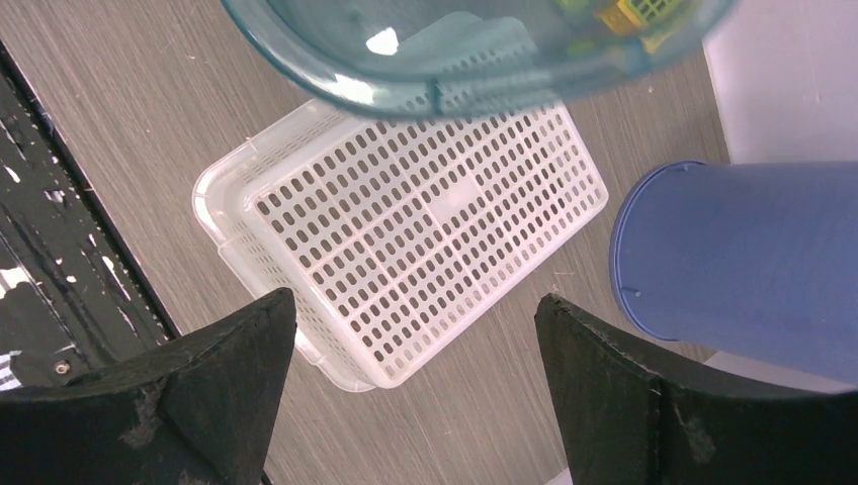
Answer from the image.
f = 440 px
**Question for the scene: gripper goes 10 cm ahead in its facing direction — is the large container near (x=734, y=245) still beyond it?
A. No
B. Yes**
B. Yes

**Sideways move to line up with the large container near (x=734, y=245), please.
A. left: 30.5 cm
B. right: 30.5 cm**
B. right: 30.5 cm

